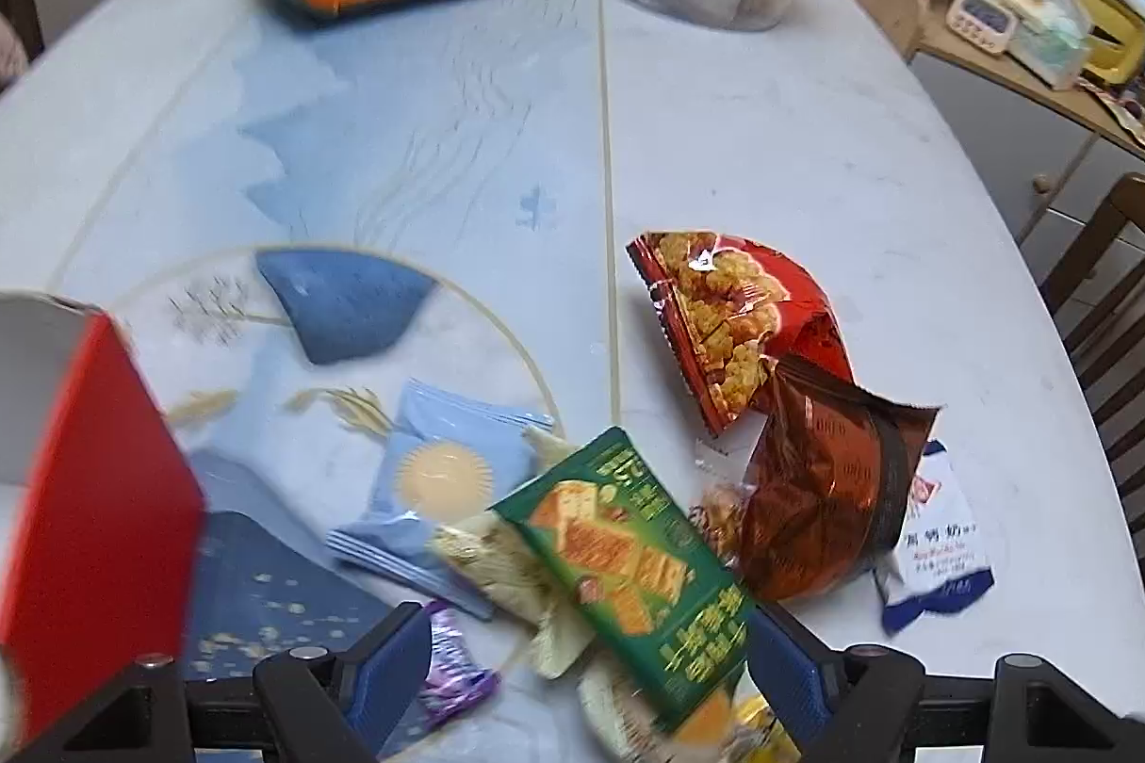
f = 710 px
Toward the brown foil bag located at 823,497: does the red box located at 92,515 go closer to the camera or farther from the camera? farther
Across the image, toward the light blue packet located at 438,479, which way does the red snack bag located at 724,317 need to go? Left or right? left
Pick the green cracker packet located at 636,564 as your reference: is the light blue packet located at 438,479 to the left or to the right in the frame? left
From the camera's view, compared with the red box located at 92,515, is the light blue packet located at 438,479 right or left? right
